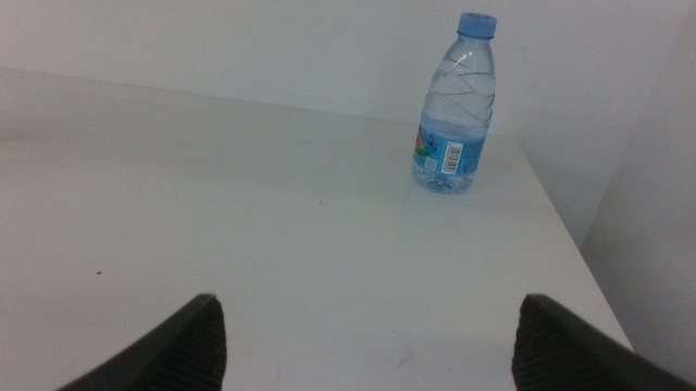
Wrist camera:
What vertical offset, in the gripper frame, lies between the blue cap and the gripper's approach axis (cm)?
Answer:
up by 6.2
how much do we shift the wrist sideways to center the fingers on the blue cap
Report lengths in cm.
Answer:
right by 10.2
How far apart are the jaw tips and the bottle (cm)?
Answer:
35.8
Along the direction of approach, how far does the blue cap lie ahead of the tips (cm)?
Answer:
34.6
